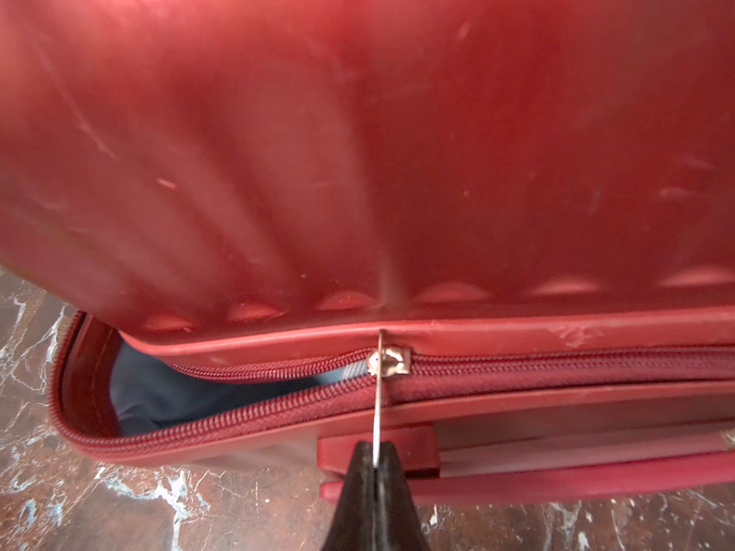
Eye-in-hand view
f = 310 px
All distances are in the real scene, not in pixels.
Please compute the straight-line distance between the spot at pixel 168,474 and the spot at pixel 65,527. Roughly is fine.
7 centimeters or so.

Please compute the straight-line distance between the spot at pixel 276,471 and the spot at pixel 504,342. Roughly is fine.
18 centimeters or so.

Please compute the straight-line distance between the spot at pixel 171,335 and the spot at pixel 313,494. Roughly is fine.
15 centimeters or so.

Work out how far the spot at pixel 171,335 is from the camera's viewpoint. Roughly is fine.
The spot at pixel 171,335 sits about 9 centimeters away.

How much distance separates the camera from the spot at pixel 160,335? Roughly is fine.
About 9 centimeters from the camera.

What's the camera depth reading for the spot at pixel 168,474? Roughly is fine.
About 21 centimeters.

